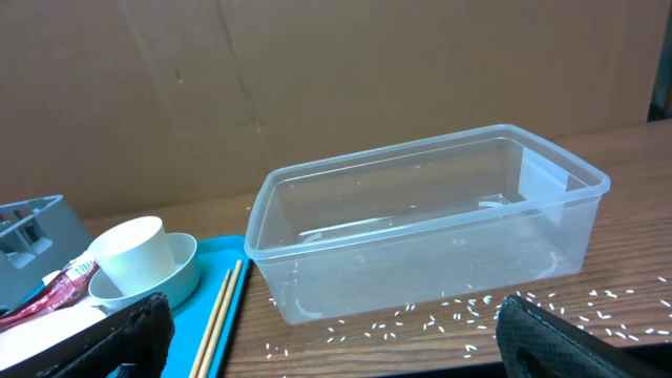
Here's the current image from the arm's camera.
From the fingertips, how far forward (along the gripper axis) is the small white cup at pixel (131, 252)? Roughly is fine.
9 inches
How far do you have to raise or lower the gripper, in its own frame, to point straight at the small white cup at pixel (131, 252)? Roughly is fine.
down by 5 inches
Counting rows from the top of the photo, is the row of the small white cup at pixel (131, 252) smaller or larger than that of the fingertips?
smaller
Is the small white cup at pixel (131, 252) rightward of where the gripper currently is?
no
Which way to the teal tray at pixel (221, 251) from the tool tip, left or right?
left
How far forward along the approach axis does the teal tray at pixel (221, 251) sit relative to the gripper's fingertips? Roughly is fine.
13 inches
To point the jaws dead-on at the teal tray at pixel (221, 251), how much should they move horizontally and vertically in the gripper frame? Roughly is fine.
left by 6 inches and down by 8 inches
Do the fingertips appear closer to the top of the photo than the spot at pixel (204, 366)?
yes
